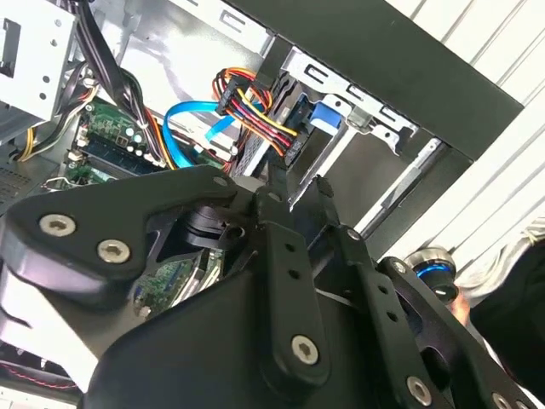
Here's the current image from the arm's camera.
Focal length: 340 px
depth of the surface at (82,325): 62 millimetres
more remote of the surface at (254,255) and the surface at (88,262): the surface at (254,255)
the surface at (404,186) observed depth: 205 millimetres
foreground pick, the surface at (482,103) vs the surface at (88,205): the surface at (88,205)
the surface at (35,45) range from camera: 168 millimetres
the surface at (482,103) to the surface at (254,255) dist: 154 millimetres
